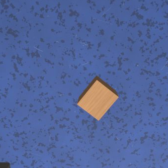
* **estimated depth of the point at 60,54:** 28cm
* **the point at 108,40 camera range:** 28cm
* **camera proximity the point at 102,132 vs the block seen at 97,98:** the block seen at 97,98
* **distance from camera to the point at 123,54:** 28cm
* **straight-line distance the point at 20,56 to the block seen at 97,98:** 12cm
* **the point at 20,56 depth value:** 29cm
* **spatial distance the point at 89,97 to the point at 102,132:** 7cm
